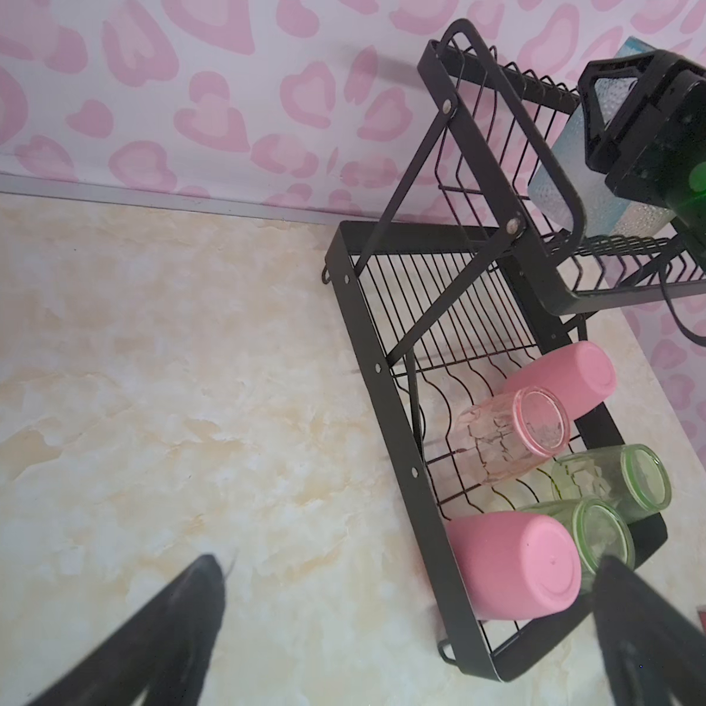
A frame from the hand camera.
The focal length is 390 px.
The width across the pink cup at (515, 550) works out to 8.8 centimetres.
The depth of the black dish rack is 27.9 centimetres.
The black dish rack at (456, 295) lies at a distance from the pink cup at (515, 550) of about 17.4 centimetres.
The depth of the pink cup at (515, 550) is 28.1 centimetres.
